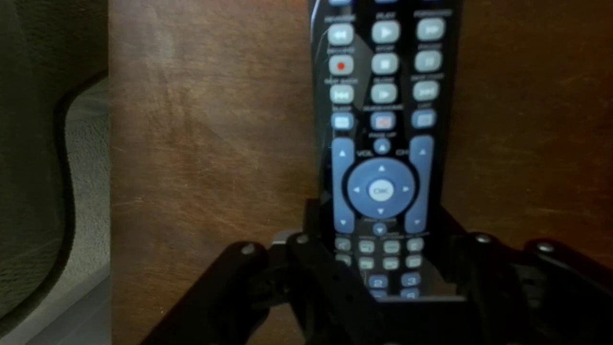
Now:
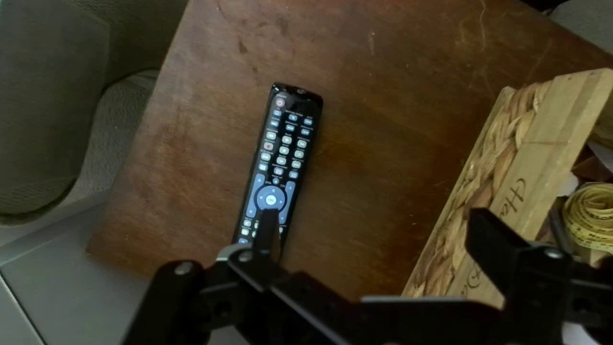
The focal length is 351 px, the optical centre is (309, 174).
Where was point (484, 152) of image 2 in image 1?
out of view
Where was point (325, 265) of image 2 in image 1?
hidden
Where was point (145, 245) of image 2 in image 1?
hidden
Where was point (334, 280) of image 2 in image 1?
hidden
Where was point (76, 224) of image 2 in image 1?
[93, 306]
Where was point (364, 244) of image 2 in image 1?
[558, 209]
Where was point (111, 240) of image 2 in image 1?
[141, 320]
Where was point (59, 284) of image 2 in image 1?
out of view
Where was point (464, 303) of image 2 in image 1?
on the gripper
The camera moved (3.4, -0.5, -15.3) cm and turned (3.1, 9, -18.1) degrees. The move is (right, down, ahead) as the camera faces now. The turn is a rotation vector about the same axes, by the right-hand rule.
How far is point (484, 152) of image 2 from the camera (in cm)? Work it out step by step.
Same point in image 1: out of view, so can't triangulate
Depth by eye: about 32.9 cm
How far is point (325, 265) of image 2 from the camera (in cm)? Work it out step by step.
Same point in image 1: hidden, so can't triangulate
Depth by eye: about 36.1 cm
